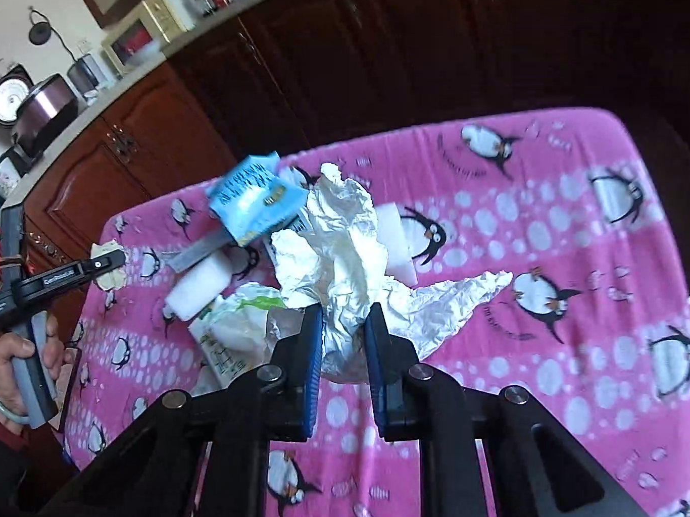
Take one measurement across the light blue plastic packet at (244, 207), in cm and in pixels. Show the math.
Physical span ≈ 6.7 cm
Opposite edges: (223, 225), (281, 178)
Span in pixels = √((281 - 223)² + (225 - 178)²) = 75 px
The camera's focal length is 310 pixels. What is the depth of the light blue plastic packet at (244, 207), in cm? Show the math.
Distance = focal length · physical span / span in pixels = 310 · 6.7 / 75 = 27.7 cm
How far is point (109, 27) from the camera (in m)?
1.15
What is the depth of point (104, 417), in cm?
26.3
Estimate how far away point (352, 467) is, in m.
0.17
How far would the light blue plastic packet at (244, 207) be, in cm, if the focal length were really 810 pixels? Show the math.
Distance = focal length · physical span / span in pixels = 810 · 6.7 / 75 = 72.4 cm
